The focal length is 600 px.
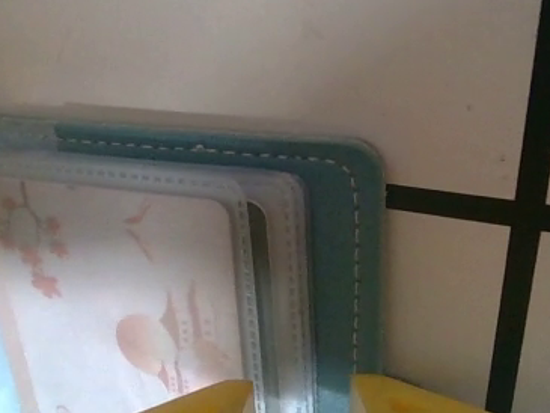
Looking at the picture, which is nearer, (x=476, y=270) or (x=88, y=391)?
(x=476, y=270)

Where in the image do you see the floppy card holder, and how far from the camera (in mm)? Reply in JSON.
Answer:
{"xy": [336, 260], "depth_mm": 91}

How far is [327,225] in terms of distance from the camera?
0.09 m

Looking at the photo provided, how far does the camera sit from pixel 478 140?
0.08m

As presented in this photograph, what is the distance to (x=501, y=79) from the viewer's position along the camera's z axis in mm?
75

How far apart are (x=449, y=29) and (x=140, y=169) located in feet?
0.17

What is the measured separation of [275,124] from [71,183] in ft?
0.12

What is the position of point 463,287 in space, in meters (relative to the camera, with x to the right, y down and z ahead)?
(0.028, 0.012, 0.088)

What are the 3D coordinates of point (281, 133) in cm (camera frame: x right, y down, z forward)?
(0.1, -1.1, 9.1)

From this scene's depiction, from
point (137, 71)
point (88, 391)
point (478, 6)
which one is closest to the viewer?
point (478, 6)

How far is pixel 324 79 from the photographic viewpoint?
84mm

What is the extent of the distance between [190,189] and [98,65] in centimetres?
2.8

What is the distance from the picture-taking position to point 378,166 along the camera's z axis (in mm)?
85

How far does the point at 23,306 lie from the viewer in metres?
0.12

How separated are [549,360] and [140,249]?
6.6 cm

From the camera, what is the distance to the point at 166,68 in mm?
94

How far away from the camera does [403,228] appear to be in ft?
0.29

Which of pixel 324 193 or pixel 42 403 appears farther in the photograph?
pixel 42 403
